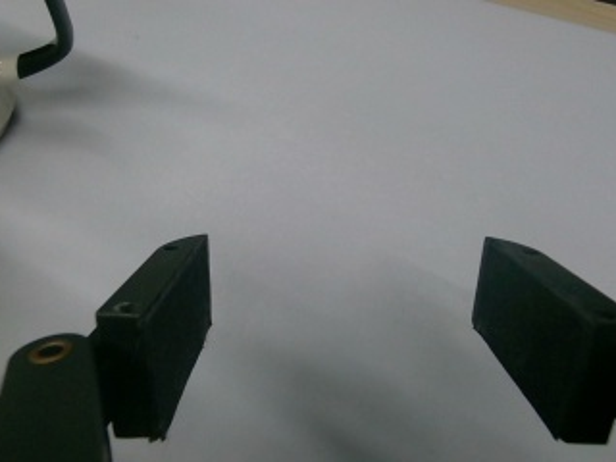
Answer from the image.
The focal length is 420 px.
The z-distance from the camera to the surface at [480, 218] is 17 centimetres.
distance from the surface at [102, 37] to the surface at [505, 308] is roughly 24 centimetres
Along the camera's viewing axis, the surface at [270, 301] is 14 centimetres out.
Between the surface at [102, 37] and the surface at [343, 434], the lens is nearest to the surface at [343, 434].
